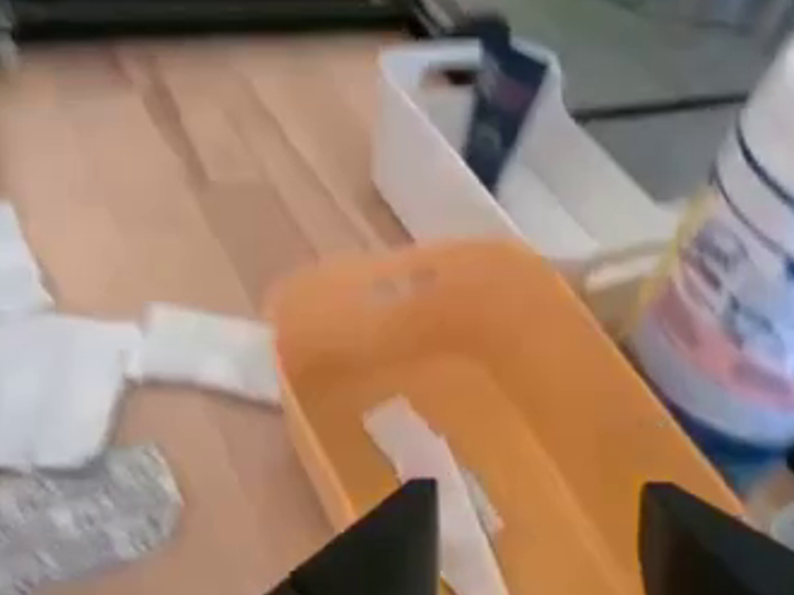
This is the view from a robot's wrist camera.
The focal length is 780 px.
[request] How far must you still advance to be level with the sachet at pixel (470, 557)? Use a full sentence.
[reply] Ignoring sideways offset, the sachet at pixel (470, 557) is ahead of the fingertips along the gripper's pointing direction by 19.8 cm.
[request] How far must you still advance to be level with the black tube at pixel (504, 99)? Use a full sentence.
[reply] Ignoring sideways offset, the black tube at pixel (504, 99) is ahead of the fingertips along the gripper's pointing direction by 41.6 cm.
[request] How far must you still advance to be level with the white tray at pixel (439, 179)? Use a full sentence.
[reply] Ignoring sideways offset, the white tray at pixel (439, 179) is ahead of the fingertips along the gripper's pointing direction by 35.6 cm.
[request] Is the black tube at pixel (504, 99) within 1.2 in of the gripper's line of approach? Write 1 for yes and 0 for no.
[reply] 0
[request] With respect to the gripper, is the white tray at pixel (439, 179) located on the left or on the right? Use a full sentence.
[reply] Horizontally, the white tray at pixel (439, 179) is offset from the gripper to the left.
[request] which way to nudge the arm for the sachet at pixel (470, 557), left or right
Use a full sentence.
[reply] To center on the sachet at pixel (470, 557), the arm must translate left.
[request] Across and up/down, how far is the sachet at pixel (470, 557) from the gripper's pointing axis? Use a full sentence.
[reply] To line the gripper up with the sachet at pixel (470, 557) in its own frame, it should move 1.4 cm left and 13.7 cm down.
